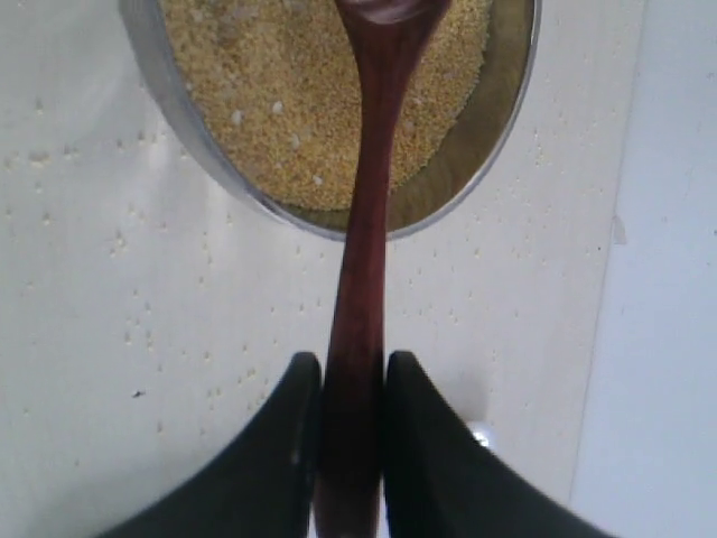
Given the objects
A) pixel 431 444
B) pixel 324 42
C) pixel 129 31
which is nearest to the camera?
pixel 431 444

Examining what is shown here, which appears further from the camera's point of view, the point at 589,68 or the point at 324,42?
the point at 589,68

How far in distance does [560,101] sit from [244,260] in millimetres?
224

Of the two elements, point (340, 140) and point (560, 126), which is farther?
point (560, 126)

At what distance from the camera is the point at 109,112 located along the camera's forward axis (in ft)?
0.558

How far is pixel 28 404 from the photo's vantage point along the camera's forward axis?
0.567ft

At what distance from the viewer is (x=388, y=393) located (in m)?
0.101

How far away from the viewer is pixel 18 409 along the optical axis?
0.171 meters

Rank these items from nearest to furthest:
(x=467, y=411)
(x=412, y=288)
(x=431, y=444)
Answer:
(x=431, y=444), (x=412, y=288), (x=467, y=411)

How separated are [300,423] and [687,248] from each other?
370mm

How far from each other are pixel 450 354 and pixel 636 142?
0.210 meters

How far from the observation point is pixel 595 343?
43.3 cm

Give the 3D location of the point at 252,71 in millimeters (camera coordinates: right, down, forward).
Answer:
(-28, -47, 151)

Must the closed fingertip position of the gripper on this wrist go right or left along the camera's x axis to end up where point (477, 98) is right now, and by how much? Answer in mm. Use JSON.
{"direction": "right", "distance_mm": 45}

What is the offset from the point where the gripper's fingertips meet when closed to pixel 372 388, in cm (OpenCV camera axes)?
(0.4, -0.6, -1.9)

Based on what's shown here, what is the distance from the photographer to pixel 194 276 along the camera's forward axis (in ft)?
0.657

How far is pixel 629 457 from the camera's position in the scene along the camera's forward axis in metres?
0.425

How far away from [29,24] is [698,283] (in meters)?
0.395

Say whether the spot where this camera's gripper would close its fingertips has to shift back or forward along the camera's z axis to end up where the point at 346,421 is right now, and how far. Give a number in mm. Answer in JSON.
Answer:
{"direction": "back", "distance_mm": 21}

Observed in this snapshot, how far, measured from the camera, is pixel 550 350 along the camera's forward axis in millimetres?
390

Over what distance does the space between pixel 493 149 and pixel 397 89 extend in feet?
0.265

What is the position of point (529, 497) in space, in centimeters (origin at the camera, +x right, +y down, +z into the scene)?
(2.1, 3.1, 6.9)

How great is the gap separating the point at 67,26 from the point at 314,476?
14.1cm

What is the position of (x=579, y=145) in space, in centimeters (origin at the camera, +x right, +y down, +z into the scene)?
(14.3, -6.4, 35.6)

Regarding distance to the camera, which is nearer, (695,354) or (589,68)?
(589,68)

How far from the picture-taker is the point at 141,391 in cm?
19.6

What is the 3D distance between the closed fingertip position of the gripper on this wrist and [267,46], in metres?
0.097
